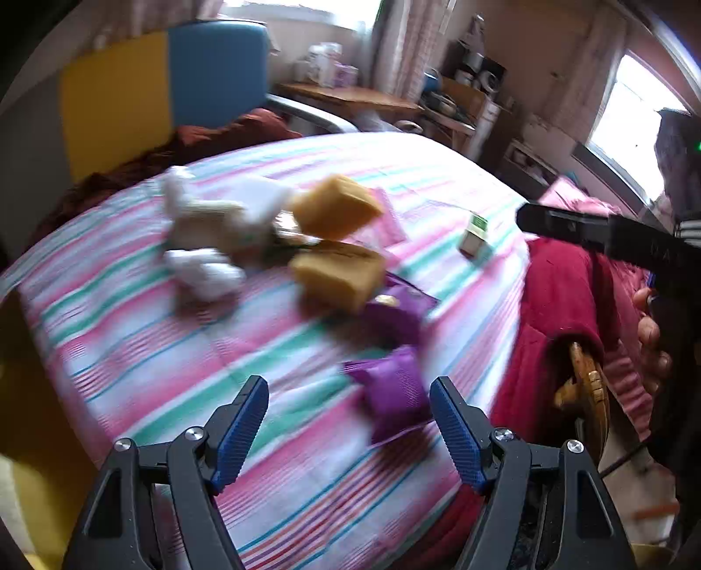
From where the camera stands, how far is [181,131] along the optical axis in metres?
0.510

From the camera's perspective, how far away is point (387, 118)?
3.396 ft

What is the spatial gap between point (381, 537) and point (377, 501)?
28mm

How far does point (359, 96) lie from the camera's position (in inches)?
34.38

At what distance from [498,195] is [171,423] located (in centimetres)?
68.9

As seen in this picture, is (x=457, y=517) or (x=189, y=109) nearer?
(x=457, y=517)

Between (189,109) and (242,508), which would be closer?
(242,508)

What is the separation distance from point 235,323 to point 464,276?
249mm

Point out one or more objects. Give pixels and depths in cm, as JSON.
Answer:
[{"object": "purple packet", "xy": [390, 386], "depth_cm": 16.6}, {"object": "small green-and-white box", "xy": [476, 235], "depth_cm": 30.7}]

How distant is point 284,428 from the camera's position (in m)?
0.160

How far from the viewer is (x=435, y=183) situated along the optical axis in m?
0.454

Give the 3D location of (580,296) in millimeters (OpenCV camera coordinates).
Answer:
(174, -8, 146)

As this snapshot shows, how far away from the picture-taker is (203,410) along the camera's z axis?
0.154m

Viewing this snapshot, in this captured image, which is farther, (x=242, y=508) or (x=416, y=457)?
(x=416, y=457)

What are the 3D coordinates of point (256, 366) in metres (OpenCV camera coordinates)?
(-0.066, 0.043, 0.183)

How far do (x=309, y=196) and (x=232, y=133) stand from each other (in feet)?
1.316

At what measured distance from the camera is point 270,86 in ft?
3.065

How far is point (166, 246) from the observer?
0.772 ft
